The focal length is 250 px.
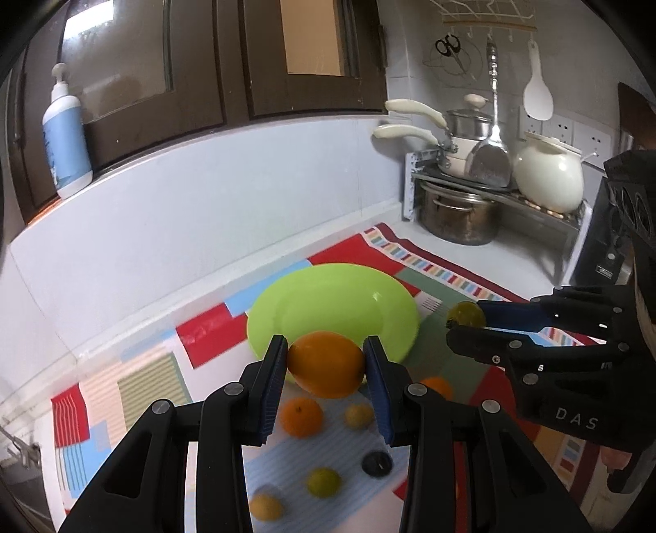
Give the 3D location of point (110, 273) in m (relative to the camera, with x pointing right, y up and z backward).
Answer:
(-0.277, 0.006, -0.238)

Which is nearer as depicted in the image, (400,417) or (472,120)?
(400,417)

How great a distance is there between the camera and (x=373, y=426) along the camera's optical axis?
209 millimetres

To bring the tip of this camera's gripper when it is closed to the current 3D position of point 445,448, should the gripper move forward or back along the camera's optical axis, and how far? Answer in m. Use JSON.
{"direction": "back", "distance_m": 0.082}

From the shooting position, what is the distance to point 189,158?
0.836 feet

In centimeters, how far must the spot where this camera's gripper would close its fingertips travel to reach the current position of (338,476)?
13.1

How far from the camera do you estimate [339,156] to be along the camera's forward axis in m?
0.40

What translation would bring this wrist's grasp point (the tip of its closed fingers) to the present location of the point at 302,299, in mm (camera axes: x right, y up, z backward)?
(-32, 4, -228)

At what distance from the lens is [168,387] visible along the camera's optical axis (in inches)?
9.80

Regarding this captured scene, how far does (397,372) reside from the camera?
8.8cm

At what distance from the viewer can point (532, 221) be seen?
18.37 inches

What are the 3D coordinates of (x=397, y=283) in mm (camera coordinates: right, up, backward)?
(103, -8, -350)

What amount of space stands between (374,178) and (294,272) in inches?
10.24

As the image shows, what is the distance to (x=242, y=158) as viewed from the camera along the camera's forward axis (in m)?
0.30

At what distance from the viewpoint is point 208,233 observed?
1.038ft

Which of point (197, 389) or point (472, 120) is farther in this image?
point (472, 120)

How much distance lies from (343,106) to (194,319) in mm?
479

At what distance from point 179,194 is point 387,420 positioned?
32.1 cm

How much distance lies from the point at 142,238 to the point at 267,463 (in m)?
0.29

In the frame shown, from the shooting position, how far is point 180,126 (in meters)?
0.27

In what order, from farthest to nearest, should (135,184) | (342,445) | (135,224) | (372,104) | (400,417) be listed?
(372,104)
(135,224)
(135,184)
(342,445)
(400,417)

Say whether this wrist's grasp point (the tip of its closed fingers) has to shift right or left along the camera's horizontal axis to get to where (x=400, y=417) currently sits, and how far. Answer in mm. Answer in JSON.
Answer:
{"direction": "right", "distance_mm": 24}

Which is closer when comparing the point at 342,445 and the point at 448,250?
the point at 342,445

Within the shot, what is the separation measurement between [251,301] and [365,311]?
165 millimetres

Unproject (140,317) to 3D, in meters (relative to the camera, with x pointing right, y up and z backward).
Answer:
(-0.264, -0.056, -0.285)

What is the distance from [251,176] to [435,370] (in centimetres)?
34.3

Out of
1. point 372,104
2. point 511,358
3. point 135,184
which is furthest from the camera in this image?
point 372,104
